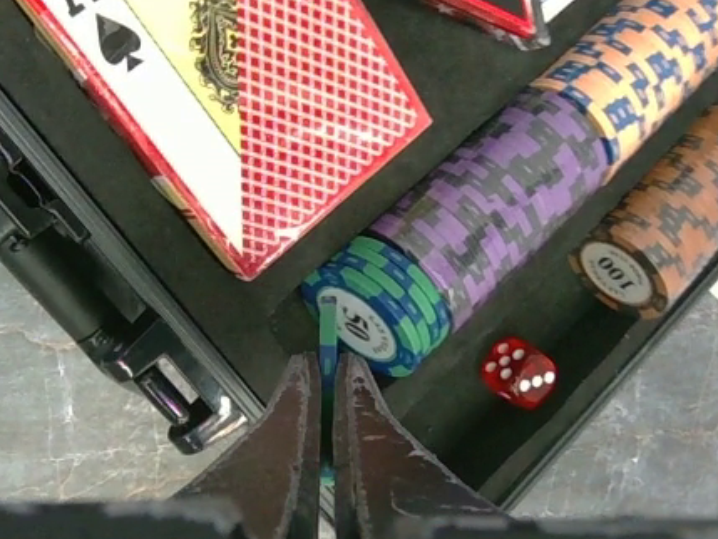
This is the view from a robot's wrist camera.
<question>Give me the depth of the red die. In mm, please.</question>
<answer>236mm.</answer>
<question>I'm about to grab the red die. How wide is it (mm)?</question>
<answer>23mm.</answer>
